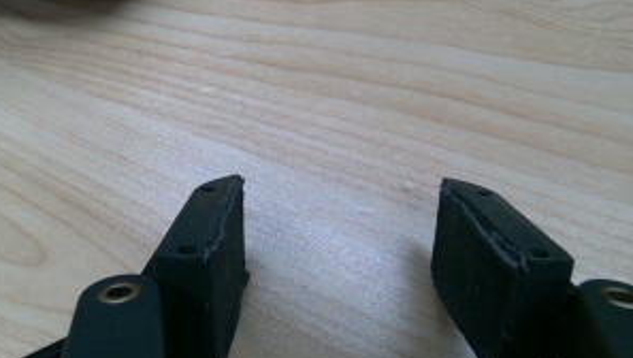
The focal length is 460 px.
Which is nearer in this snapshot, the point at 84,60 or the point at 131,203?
the point at 131,203

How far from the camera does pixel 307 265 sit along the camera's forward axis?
0.108m

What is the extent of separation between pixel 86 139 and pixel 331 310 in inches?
3.18

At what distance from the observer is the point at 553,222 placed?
0.382ft

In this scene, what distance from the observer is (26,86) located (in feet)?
0.443

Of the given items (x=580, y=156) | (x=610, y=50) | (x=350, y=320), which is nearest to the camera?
(x=350, y=320)

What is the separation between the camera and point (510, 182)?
0.402 ft

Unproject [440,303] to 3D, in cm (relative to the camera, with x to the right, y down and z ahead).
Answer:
(2.8, 2.8, 10.4)

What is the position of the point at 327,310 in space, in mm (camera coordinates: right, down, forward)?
(2, 29, 103)

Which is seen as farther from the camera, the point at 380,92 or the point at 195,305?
the point at 380,92

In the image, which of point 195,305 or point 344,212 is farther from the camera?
point 344,212

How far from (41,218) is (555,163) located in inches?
5.27

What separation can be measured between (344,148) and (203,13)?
7.0 centimetres

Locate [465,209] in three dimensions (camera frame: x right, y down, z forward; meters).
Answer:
(0.026, 0.006, 0.083)

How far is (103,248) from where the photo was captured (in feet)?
0.356

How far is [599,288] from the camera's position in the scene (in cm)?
6.7

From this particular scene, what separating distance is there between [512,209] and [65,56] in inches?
5.30

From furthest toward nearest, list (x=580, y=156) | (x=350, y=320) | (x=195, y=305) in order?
(x=580, y=156), (x=350, y=320), (x=195, y=305)

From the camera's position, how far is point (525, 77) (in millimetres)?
143

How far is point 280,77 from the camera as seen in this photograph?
0.458 feet

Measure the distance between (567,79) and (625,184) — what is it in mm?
37

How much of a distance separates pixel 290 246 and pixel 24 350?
6.2 centimetres

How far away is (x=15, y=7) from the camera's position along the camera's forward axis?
153mm
